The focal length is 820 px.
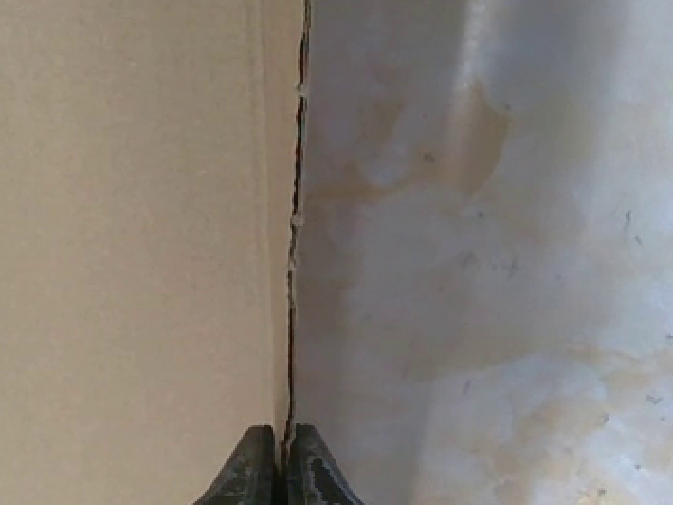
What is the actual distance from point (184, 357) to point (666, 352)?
0.329ft

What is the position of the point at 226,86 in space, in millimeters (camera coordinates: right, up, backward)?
(-21, 30, -155)

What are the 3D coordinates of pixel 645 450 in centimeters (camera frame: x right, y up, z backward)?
(6.1, -4.0, -16.2)

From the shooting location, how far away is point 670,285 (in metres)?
0.148

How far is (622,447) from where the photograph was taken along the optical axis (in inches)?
6.43

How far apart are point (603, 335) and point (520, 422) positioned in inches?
1.03

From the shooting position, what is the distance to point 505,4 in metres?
0.138

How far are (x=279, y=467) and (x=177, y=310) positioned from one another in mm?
67

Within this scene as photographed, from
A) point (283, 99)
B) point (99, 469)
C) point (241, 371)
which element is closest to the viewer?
point (283, 99)

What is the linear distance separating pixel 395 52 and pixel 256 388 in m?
0.078

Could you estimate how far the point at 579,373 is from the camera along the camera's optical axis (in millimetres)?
160

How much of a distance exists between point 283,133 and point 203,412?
0.071m

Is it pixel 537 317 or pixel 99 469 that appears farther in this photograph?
pixel 99 469

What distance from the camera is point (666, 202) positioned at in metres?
0.143

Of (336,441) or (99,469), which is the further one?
(99,469)

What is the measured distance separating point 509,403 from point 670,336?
0.111 ft

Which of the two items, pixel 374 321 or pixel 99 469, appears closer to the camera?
pixel 374 321

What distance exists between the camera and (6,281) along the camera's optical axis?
0.190 metres

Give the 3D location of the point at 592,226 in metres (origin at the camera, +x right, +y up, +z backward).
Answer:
(0.045, 0.004, -0.148)

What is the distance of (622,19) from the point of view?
0.134 m

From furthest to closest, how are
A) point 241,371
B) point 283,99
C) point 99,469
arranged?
point 99,469, point 241,371, point 283,99

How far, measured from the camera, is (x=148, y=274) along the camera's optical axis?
0.177 m

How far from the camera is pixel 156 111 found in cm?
16.1
